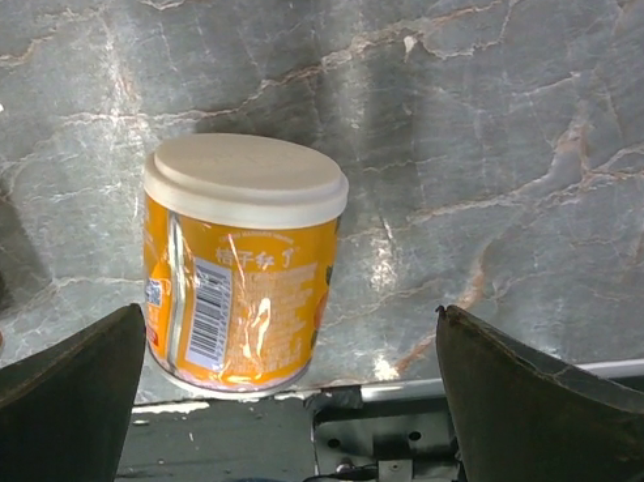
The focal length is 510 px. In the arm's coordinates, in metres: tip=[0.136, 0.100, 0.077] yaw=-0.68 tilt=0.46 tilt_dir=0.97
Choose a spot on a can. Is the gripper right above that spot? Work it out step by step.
Can: at (244, 209)
Where the gripper would land: (290, 307)
Offset right in the picture ≈ -0.013 m
Offset up in the picture ≈ 0.033 m
Picture right, in the arm's axes = (cos(yaw), sin(yaw)) = (cos(-0.68), sin(-0.68)) = (0.778, -0.629)
Picture up, in the arm's axes = (-sin(yaw), cos(yaw)) = (0.629, 0.778)
Move = offset right * picture right + offset up * picture up = -0.013 * (0.778, -0.629) + 0.033 * (0.629, 0.778) = (0.011, 0.034) m
Goal = tip + move = (0.136, 0.100) + (0.011, 0.034) = (0.147, 0.134) m
Distance to move = sqrt(0.011^2 + 0.034^2) = 0.036 m
Lined up (within 0.02 m)? 0.036 >= 0.02, so no
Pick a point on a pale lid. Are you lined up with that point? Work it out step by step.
Pale lid: at (244, 180)
Where the gripper would land: (290, 307)
Offset right in the picture ≈ -0.014 m
Offset up in the picture ≈ 0.039 m
Picture right, in the arm's axes = (cos(yaw), sin(yaw)) = (cos(-0.68), sin(-0.68)) = (0.778, -0.629)
Picture up, in the arm's axes = (-sin(yaw), cos(yaw)) = (0.629, 0.778)
Move = offset right * picture right + offset up * picture up = -0.014 * (0.778, -0.629) + 0.039 * (0.629, 0.778) = (0.014, 0.039) m
Goal = tip + move = (0.136, 0.100) + (0.014, 0.039) = (0.150, 0.139) m
Distance to move = sqrt(0.014^2 + 0.039^2) = 0.041 m
Lined up (within 0.02 m)? 0.041 >= 0.02, so no
